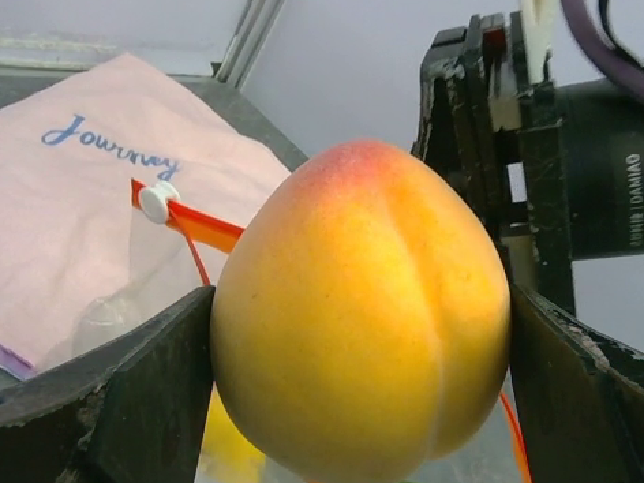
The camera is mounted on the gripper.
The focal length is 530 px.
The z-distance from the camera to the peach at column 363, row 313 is 11.0 centimetres.
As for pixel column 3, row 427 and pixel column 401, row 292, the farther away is pixel column 401, row 292.
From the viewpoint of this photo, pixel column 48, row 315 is 38.5 centimetres away.
